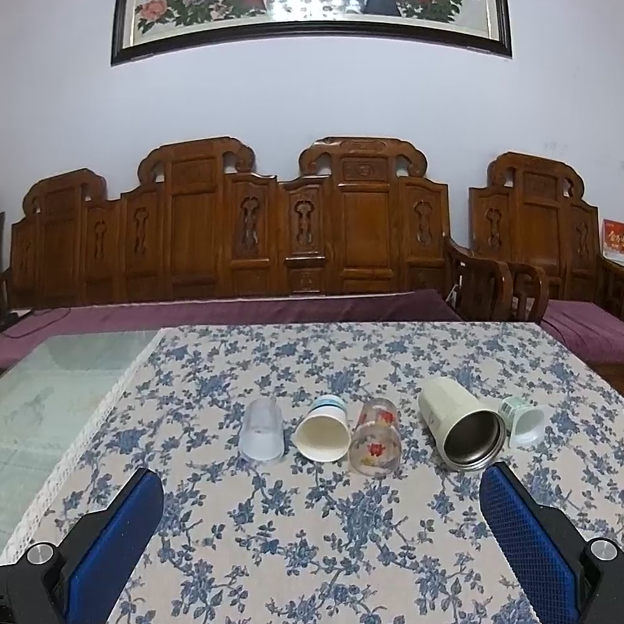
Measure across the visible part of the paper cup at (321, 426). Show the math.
Actual span ≈ 6.8 cm
Opposite edges: (306, 415), (348, 446)
Span in pixels = √((348 − 306)² + (446 − 415)²) = 52 px
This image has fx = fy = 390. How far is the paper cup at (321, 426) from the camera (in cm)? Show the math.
Depth = focal length × actual span ÷ span in pixels = 390 × 6.8 ÷ 52 = 51.0 cm
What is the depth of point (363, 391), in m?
0.670
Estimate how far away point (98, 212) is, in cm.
148.9
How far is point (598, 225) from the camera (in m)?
1.480
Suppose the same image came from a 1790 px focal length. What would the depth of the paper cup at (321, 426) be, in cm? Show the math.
Depth = focal length × actual span ÷ span in pixels = 1790 × 6.8 ÷ 52 = 234.1 cm
